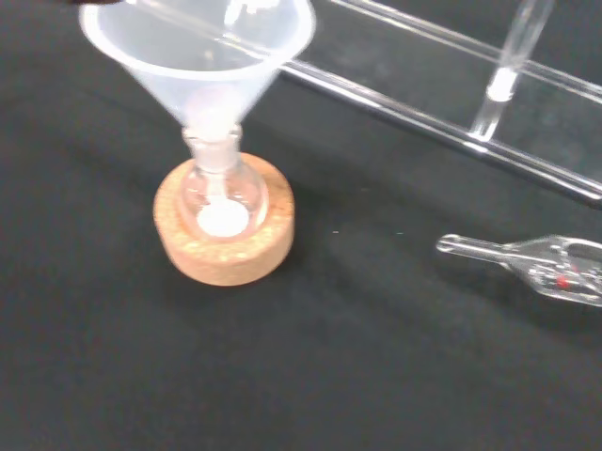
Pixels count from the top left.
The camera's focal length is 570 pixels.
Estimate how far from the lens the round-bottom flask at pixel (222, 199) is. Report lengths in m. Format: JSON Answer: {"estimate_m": 0.315}
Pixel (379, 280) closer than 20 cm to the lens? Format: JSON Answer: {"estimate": false}
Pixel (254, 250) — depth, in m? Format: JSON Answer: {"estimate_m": 0.317}
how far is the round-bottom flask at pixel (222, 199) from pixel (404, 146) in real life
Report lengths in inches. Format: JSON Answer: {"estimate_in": 5.8}
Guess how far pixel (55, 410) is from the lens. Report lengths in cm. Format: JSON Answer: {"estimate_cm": 29.3}
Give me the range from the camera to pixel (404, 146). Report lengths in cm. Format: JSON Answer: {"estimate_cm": 39.9}
